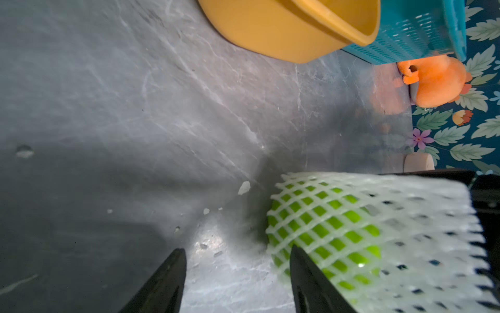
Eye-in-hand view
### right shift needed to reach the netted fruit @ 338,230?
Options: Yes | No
Yes

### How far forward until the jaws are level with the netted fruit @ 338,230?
1.6 cm

